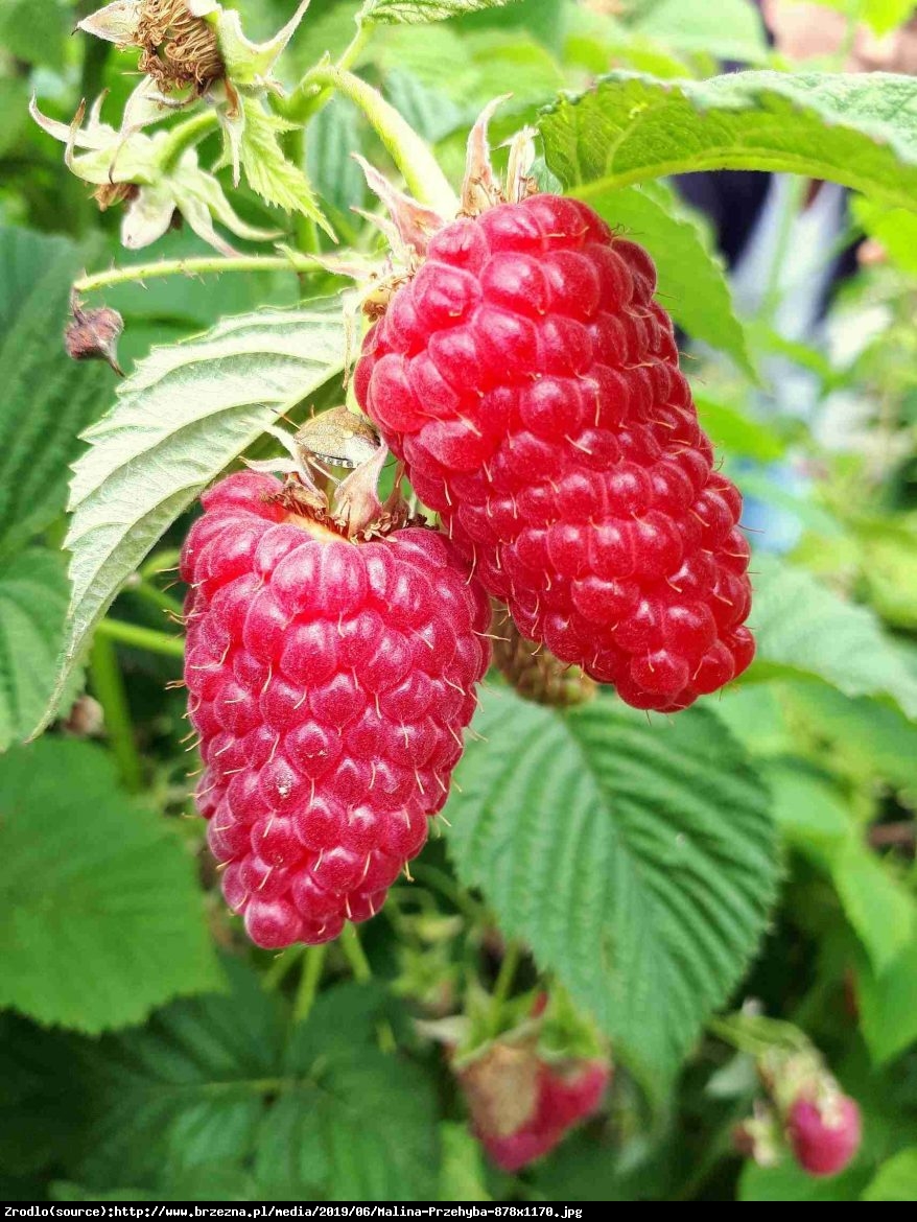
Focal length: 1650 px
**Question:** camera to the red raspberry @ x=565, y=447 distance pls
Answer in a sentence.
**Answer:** The red raspberry @ x=565, y=447 is at a depth of 118 millimeters.

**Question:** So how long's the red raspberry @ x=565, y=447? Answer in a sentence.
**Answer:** The true length of the red raspberry @ x=565, y=447, not its pixel size, is 38 millimeters.

